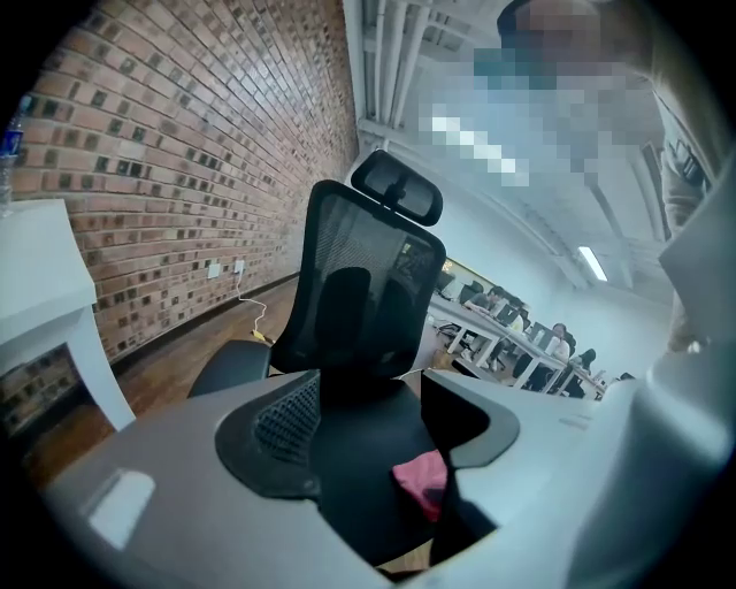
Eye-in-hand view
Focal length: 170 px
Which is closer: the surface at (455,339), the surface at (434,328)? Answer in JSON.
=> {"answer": "surface at (455,339)"}
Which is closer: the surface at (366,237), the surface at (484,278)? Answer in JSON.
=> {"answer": "surface at (366,237)"}
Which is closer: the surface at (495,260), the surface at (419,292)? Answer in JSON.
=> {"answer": "surface at (419,292)"}
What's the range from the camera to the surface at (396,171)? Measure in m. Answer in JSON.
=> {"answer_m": 0.51}
